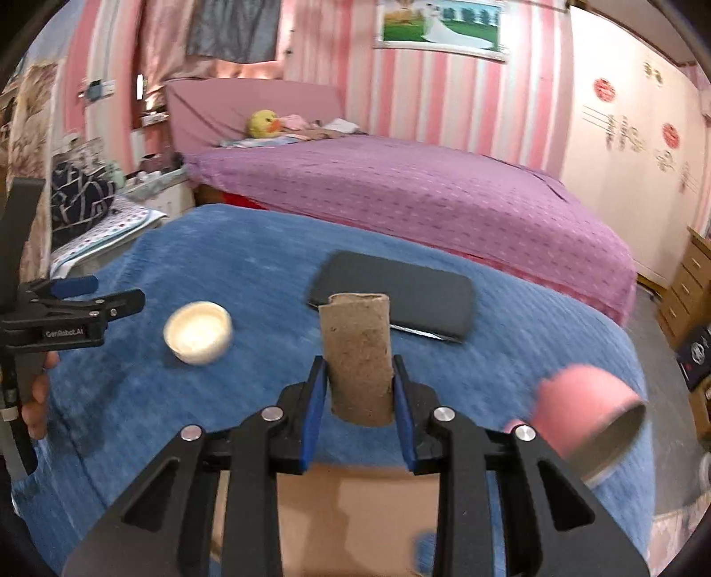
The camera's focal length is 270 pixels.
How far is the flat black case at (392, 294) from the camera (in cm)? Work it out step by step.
True size: about 15.7 cm
Edge pixels: (313, 277), (474, 312)
Apparent size = sqrt((474 - 313)^2 + (312 - 277)^2) = 165 px
Depth = focal length * true size / apparent size = 270 * 15.7 / 165 = 25.7 cm
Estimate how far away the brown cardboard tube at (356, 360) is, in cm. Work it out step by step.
True size: about 2.7 cm
Edge pixels: (326, 362), (392, 358)
Apparent size = sqrt((392 - 326)^2 + (362 - 358)^2) = 66 px
Depth = focal length * true size / apparent size = 270 * 2.7 / 66 = 11.0 cm
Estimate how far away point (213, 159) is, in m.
1.129
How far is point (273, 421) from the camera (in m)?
0.070
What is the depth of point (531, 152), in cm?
194.8
